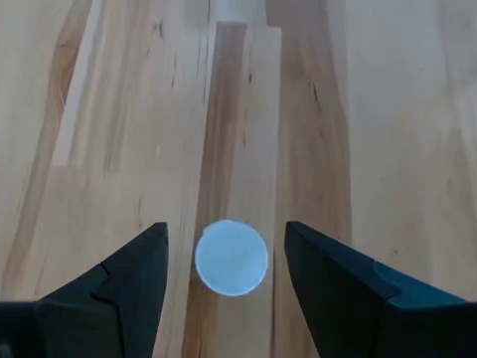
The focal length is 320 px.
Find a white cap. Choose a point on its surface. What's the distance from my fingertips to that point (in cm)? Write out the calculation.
Where the fingertips would meet: pixel (232, 235), depth ≈ 10.9 cm
White cap: pixel (231, 252), depth ≈ 11.5 cm
Forward = object depth - fingertip depth = 11.5 - 10.9 = 0.6 cm
Right of the fingertips ≈ 0.0 cm
Down from the fingertips ≈ 0.7 cm
Distance = sqrt(forward^2 + right^2 + down^2) = sqrt(0.6^2 + 0.0^2 + 0.7^2) = 0.9 cm
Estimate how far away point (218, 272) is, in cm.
11.3
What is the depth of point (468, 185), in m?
0.189
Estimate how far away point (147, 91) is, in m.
0.201
